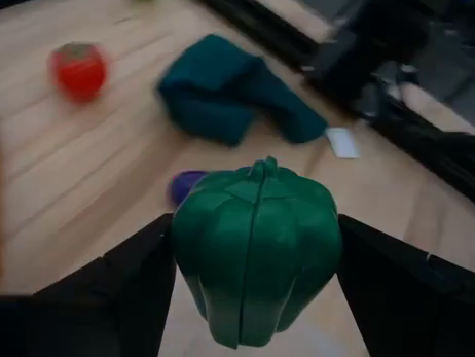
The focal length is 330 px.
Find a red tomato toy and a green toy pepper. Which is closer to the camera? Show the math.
Red tomato toy: at (76, 59), depth ≈ 31.4 cm
Green toy pepper: at (257, 235), depth ≈ 8.0 cm
Comparison: 8.0 < 31.4
Closer: green toy pepper
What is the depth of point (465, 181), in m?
0.46
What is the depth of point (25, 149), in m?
0.30
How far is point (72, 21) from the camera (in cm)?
41.0
